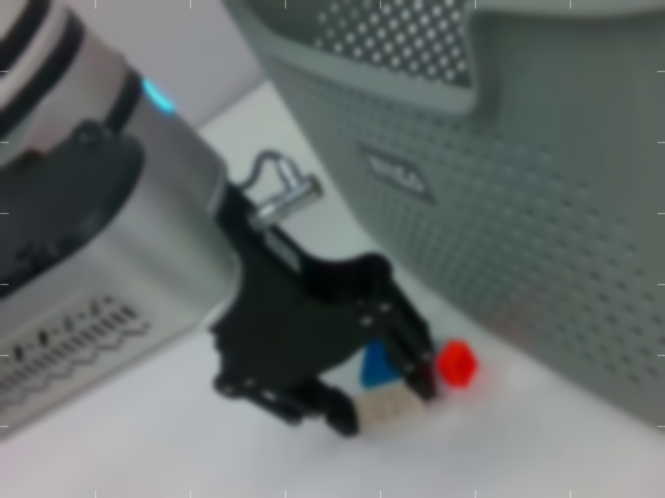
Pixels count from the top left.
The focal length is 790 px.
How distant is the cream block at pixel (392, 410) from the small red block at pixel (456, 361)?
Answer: Best guess: 0.039 meters.
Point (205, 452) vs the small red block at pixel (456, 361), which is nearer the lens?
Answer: The small red block at pixel (456, 361), I think.
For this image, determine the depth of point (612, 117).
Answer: It's 0.190 meters away.
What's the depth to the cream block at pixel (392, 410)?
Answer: 0.370 meters.
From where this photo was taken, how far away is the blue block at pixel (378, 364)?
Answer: Depth: 0.390 meters.
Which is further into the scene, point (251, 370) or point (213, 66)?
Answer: Point (213, 66) is further.
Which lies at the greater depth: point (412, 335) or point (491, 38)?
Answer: Point (412, 335), I'd say.
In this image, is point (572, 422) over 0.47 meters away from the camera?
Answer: No.
